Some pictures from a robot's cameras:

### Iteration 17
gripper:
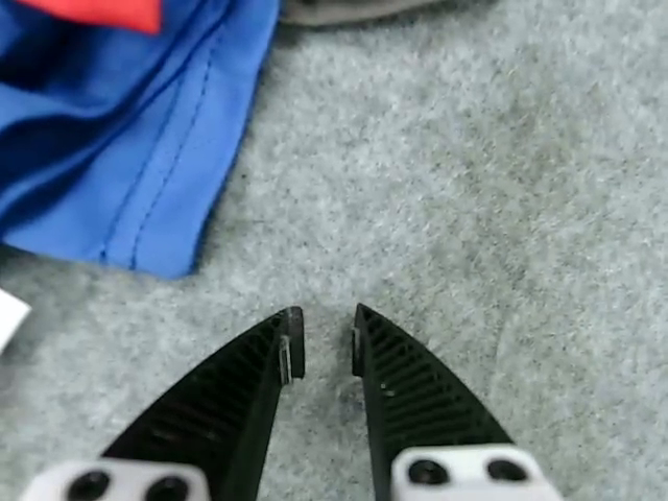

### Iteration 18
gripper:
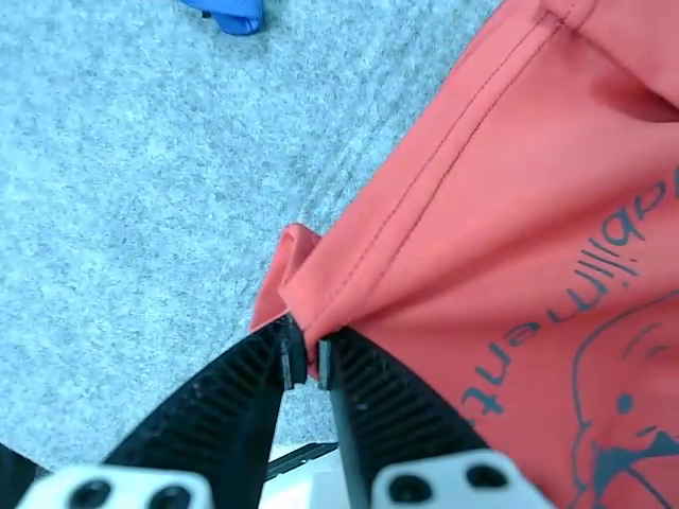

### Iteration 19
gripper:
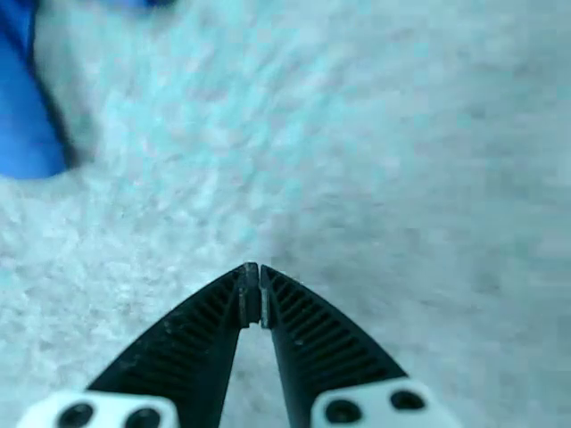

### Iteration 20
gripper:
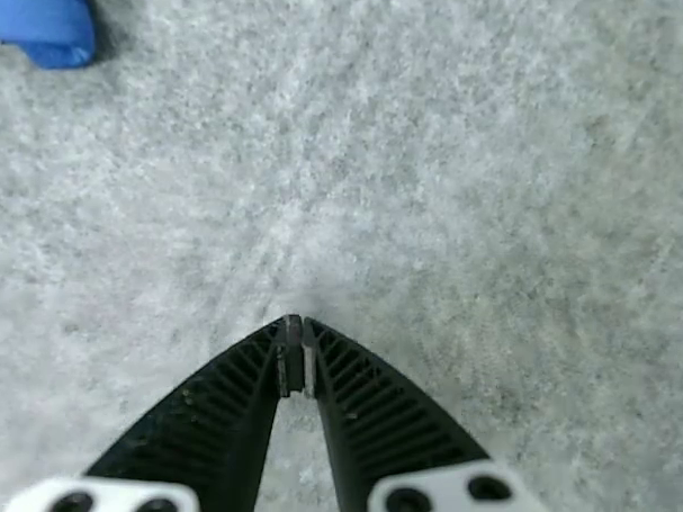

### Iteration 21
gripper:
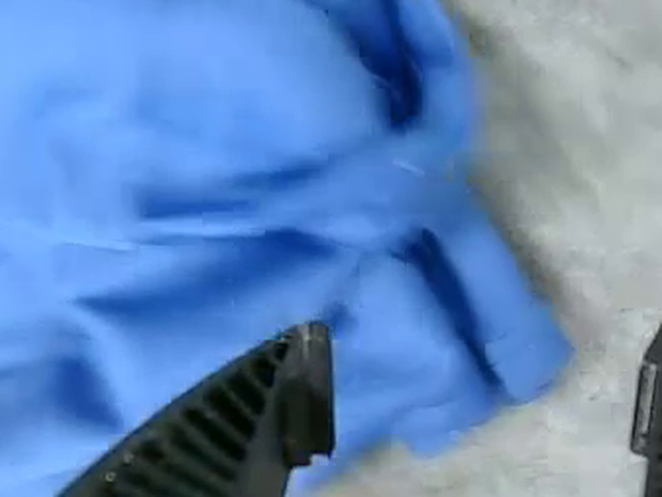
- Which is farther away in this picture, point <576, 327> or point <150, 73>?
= point <576, 327>
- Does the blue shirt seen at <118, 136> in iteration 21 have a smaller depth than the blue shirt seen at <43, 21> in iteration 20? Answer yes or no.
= no
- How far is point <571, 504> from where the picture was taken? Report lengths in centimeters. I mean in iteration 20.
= 13.9
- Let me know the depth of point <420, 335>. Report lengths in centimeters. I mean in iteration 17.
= 13.3
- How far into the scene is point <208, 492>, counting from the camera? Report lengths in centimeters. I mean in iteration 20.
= 7.7
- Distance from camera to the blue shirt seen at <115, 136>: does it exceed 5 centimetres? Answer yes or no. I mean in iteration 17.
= yes
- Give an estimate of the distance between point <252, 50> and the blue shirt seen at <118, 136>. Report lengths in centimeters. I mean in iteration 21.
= 3.9
